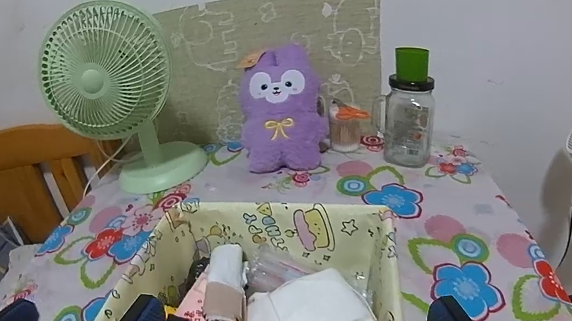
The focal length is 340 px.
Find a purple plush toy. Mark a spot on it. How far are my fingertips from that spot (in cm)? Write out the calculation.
Where the fingertips would meet: pixel (298, 297), depth ≈ 12.9 cm
Purple plush toy: pixel (284, 130), depth ≈ 50.8 cm
Ahead = object depth − fingertip depth = 50.8 − 12.9 = 37.9 cm
Right of the fingertips ≈ -1.8 cm
Down from the fingertips ≈ -15.1 cm
Straight-line distance = √(ahead² + right² + down²) = √(37.9² + (-1.8)² + (-15.1)²) = 40.8 cm
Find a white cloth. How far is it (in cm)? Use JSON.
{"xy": [312, 315], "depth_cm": 21.5}
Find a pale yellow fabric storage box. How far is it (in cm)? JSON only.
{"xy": [351, 239], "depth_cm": 28.3}
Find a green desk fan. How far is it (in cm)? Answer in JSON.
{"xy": [105, 61], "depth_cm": 36.5}
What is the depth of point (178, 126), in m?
0.654
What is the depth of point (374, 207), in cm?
27.0
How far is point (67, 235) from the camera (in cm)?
44.0
